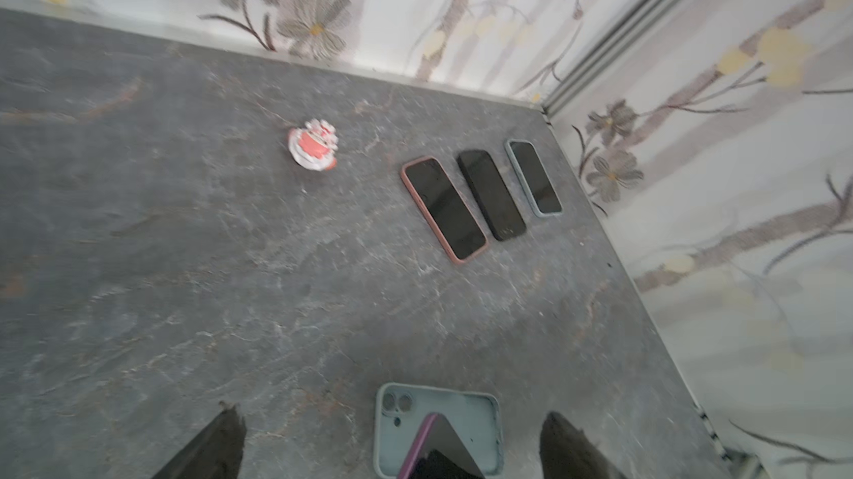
(1) Relative to the gripper, is the pink phone case @ column 409, row 464 on the right or the left in this photo?
a. left
b. right
Solution: b
(2) From the camera's view, does the gripper sit left or right of the pink-cased phone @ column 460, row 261?
a. right
b. left
Solution: b
(3) does moving the pink phone case @ column 409, row 464 to the pink-cased phone mean bringing it closer to the camera or farther from the camera?
a. farther
b. closer
Solution: a
(4) Image question: is the pink phone case @ column 409, row 464 up or down from the pink-cased phone?
a. down
b. up
Solution: a
